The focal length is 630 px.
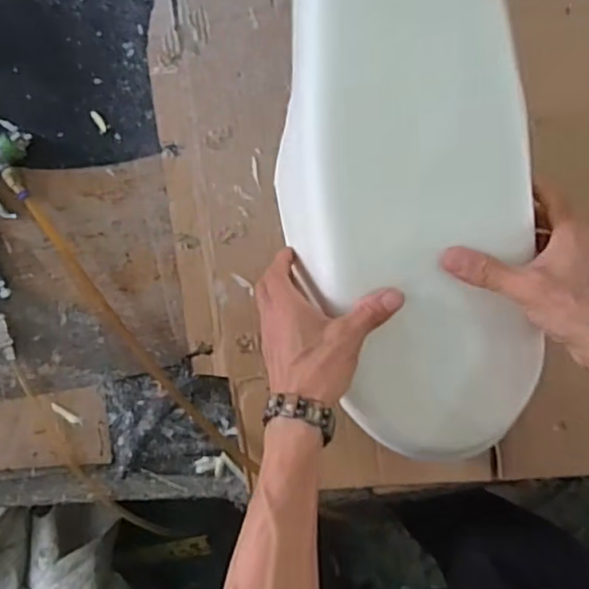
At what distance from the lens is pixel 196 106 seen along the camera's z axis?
2.066ft

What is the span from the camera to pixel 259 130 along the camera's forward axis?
632 mm

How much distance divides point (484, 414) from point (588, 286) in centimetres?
14.8

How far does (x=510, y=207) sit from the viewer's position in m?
0.50

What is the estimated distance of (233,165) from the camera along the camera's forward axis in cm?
63.4

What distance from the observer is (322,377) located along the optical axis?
0.48 meters

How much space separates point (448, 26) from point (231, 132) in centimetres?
24.5

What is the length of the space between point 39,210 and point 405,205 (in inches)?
14.44

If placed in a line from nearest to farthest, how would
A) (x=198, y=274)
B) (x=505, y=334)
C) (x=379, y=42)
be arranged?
(x=379, y=42) < (x=505, y=334) < (x=198, y=274)

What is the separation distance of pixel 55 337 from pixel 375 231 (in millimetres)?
355

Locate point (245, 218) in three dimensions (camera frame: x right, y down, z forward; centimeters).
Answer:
(-5.5, -7.9, 63.7)

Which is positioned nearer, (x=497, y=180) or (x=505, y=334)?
(x=497, y=180)

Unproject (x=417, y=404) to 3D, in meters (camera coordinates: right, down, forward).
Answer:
(0.094, 0.089, 0.556)

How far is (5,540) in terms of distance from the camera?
1.18 metres

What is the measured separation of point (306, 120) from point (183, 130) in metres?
0.19

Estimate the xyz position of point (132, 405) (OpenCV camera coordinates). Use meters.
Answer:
(-0.177, 0.116, 0.655)

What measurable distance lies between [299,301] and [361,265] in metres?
0.06

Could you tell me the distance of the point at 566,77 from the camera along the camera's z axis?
626mm

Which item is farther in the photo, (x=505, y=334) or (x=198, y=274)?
(x=198, y=274)

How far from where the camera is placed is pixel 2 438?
0.66 metres

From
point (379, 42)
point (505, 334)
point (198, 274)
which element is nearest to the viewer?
point (379, 42)

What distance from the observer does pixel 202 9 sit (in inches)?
24.45
